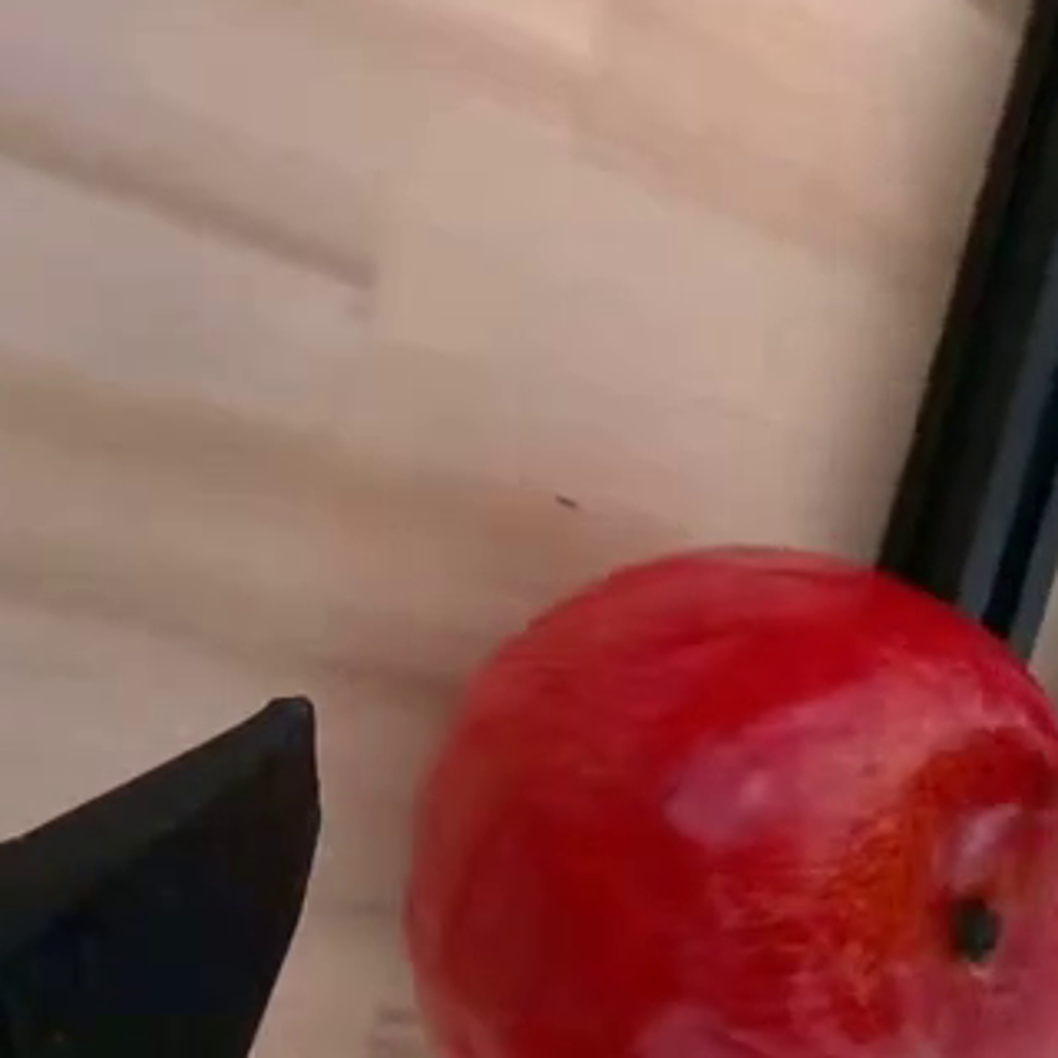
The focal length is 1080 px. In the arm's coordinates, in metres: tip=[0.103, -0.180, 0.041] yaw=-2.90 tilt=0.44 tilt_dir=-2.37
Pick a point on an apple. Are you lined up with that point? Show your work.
Apple: at (762, 904)
Spot straight below the gripper: (719, 744)
Gap right in the image ≈ -0.003 m
Gap up in the image ≈ -0.011 m
Image right, in the arm's axes = (cos(yaw), sin(yaw)) = (cos(-2.90), sin(-2.90)) = (-0.971, -0.239)
Image up, in the arm's axes = (-sin(yaw), cos(yaw)) = (0.239, -0.971)
Move = gap right × image right + gap up × image up = -0.003 × (-0.971, -0.239) + (-0.011) × (0.239, -0.971) = (0.000, 0.011) m
Goal = tip + move = (0.103, -0.180) + (0.000, 0.011) = (0.103, -0.169) m
Length of the move = √(0.000² + 0.011²) = 0.011 m
Lined up (within 0.02 m)? 0.011 < 0.02, so yes
